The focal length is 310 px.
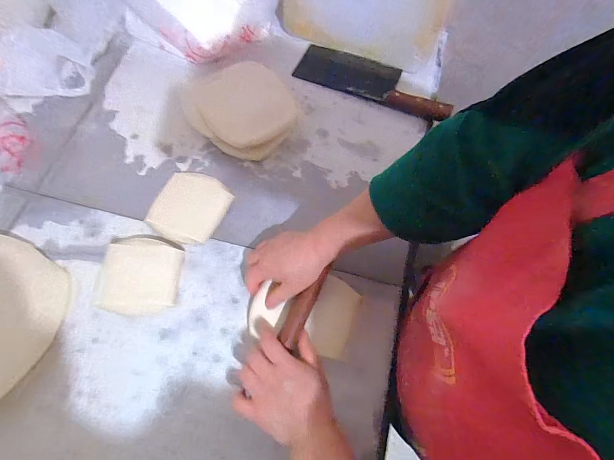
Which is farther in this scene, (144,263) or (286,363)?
(144,263)

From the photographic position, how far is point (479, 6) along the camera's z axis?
0.56 metres

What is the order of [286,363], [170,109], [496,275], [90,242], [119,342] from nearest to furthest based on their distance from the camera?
[496,275] < [286,363] < [119,342] < [90,242] < [170,109]

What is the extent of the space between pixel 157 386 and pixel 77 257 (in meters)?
0.23

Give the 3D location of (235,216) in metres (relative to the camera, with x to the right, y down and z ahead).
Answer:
(-0.113, -0.021, 0.491)

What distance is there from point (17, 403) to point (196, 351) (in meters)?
0.22

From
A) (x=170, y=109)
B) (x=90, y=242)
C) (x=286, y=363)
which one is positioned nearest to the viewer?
(x=286, y=363)

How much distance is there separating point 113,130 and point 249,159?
0.833ft

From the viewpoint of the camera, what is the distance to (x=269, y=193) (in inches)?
19.85

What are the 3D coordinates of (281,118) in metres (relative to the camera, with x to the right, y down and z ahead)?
(-0.045, -0.200, 0.557)

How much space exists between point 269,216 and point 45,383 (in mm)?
362

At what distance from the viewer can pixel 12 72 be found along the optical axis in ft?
1.72

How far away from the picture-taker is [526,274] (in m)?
0.19

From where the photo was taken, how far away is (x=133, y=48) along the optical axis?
0.61 m

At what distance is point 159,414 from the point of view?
1.276 feet

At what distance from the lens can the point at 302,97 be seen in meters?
0.58

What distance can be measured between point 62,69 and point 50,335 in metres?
0.47

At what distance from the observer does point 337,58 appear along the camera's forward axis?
0.60 metres

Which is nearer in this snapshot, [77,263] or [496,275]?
[496,275]

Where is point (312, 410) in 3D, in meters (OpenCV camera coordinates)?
(0.005, 0.186, 0.321)

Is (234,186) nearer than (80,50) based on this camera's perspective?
Yes

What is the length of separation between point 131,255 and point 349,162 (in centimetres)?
36.1

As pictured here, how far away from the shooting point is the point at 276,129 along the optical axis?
542 mm
